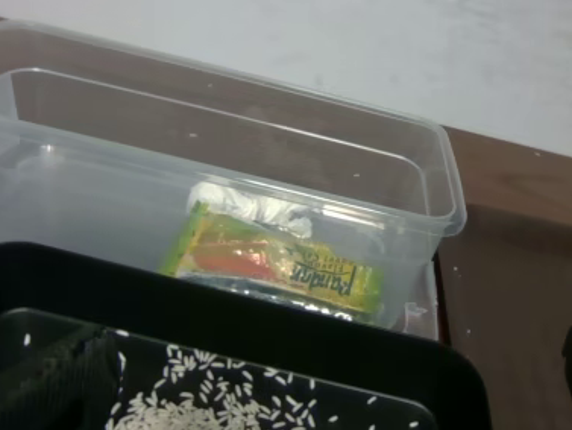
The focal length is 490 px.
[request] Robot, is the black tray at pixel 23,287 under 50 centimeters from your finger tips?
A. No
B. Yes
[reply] B.
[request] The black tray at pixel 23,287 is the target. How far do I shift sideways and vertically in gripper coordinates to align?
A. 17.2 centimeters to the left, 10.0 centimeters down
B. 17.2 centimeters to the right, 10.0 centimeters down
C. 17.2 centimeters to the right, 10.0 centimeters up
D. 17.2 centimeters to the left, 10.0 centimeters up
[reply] A.
